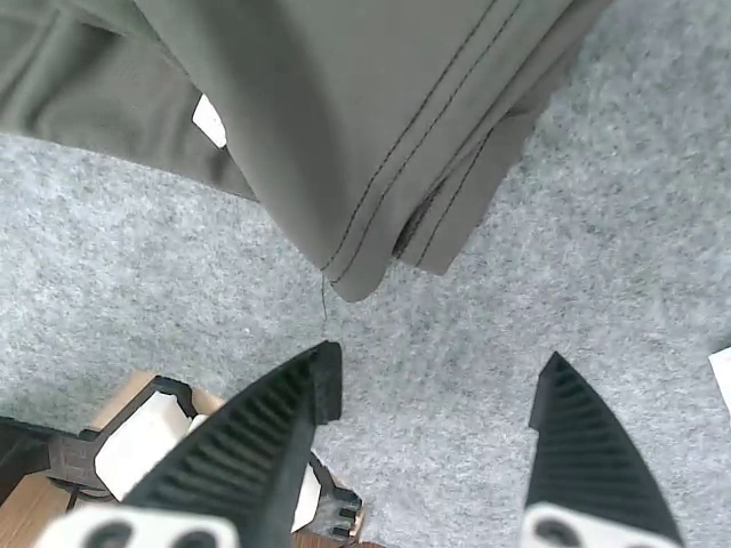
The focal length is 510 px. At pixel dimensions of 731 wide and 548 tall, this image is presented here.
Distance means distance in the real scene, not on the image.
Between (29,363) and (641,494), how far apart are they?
0.261 meters

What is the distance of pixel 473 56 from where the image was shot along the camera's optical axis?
0.525ft

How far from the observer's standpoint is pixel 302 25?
158 millimetres

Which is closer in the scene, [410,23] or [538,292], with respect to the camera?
[410,23]

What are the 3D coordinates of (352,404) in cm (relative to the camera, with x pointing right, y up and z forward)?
(-1.1, -5.9, 23.5)

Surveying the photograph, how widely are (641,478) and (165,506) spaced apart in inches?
2.97

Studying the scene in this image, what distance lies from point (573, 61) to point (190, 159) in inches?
5.19

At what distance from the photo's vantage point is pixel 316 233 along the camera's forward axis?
185mm

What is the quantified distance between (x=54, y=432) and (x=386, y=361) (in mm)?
180

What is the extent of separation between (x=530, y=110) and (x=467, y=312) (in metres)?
0.080

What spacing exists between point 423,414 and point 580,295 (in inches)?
3.48

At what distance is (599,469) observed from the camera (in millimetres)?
87

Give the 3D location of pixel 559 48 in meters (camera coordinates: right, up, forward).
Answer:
(0.056, 0.069, 0.157)

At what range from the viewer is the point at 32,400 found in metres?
0.254

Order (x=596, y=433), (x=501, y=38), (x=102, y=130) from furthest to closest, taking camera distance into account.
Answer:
(x=102, y=130), (x=501, y=38), (x=596, y=433)

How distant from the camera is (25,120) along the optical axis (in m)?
0.183

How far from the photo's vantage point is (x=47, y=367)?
242 mm

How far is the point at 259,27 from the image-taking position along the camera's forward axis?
158 millimetres

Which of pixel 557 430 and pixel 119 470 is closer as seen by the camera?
pixel 557 430

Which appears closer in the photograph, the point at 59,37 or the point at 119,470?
the point at 59,37

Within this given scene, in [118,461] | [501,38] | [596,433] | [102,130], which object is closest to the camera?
[596,433]

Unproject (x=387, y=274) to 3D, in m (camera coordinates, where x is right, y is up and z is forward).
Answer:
(0.005, 0.000, 0.201)

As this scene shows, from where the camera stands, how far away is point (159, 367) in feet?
0.774
